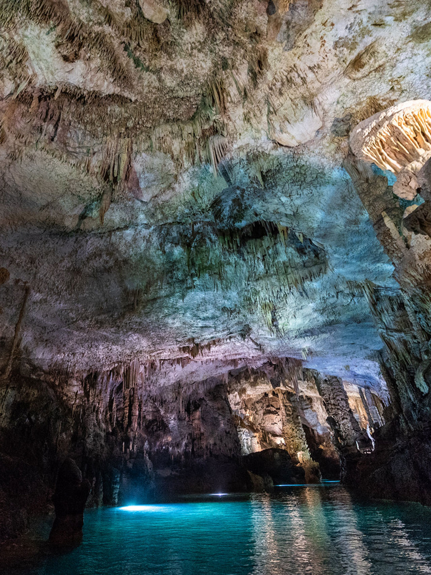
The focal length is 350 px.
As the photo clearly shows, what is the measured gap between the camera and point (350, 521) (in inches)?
197

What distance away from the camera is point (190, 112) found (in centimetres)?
504

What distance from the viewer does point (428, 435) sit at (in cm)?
715

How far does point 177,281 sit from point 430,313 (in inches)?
192

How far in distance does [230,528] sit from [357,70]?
634cm

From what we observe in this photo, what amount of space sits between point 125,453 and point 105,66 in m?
11.7

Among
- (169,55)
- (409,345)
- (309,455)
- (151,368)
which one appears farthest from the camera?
(309,455)

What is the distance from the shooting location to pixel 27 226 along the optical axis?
6.08 metres

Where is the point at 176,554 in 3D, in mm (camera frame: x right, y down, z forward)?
(-391, 2703, 3537)

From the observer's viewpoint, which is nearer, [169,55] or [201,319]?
[169,55]

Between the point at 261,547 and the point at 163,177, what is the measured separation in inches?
199

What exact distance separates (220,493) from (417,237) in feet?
43.1

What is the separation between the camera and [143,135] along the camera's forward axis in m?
5.21

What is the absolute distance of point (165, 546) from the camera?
3996 mm

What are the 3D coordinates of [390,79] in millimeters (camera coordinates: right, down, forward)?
(2261, -2687, 4500)

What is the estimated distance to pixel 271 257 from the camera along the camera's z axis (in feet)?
24.7

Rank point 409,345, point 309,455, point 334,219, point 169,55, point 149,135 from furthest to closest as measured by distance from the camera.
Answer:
point 309,455, point 409,345, point 334,219, point 149,135, point 169,55

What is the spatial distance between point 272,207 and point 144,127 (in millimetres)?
2563

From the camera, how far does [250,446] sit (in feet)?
65.1

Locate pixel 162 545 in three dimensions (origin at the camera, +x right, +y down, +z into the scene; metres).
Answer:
(-0.62, 2.98, 4.02)

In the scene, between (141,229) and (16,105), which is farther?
(141,229)

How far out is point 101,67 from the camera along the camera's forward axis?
440cm

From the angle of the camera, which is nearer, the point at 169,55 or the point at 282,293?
the point at 169,55
